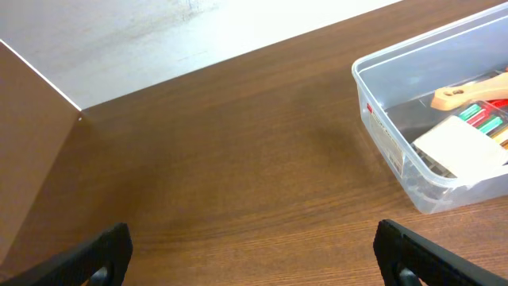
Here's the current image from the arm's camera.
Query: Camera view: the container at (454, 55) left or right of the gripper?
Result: Right, I think.
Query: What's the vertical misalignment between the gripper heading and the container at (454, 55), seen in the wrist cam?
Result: Just 0.030 metres up.
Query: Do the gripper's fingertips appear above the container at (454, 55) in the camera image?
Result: No.
